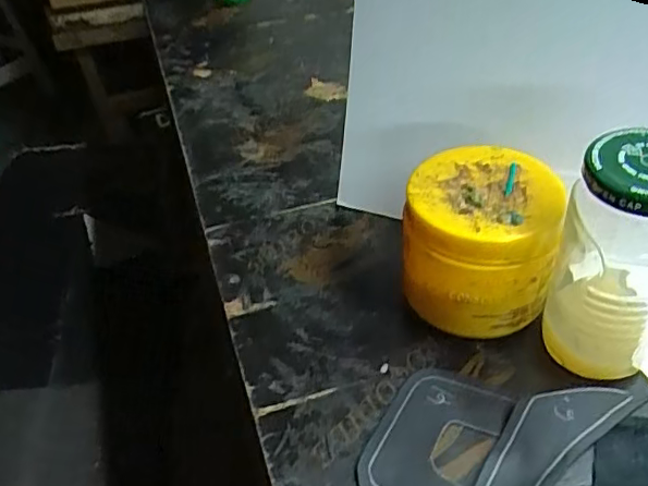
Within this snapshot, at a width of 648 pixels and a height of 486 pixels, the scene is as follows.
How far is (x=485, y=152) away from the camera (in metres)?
0.375

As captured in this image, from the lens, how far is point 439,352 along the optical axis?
1.268 feet

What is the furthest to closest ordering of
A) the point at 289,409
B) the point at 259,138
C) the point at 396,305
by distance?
the point at 259,138, the point at 396,305, the point at 289,409

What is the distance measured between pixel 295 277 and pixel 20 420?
0.396 m

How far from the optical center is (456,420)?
355 millimetres

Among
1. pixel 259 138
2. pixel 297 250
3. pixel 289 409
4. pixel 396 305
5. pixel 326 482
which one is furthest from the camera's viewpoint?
pixel 259 138

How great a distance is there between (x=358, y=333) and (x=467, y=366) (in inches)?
2.86

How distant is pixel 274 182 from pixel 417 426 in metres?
0.259

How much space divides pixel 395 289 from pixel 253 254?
4.67 inches

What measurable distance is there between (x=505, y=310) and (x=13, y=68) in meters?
2.746

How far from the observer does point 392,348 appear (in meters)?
0.395

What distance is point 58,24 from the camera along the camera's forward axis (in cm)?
186.5

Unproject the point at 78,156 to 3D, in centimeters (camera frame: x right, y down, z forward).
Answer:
(-39.4, -13.9, 103.2)

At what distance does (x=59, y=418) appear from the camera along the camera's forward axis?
66.4 centimetres

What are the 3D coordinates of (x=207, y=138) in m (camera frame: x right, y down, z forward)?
(-0.115, -0.103, 0.631)

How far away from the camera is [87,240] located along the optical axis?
88.3cm

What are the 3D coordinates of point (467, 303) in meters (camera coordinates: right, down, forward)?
(0.083, 0.035, 0.361)

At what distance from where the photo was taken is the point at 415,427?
1.160 ft

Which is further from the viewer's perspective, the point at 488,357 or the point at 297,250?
the point at 297,250

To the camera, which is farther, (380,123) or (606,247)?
(380,123)

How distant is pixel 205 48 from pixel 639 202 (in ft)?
2.034

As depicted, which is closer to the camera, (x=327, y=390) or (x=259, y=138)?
(x=327, y=390)

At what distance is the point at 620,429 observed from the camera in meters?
0.336
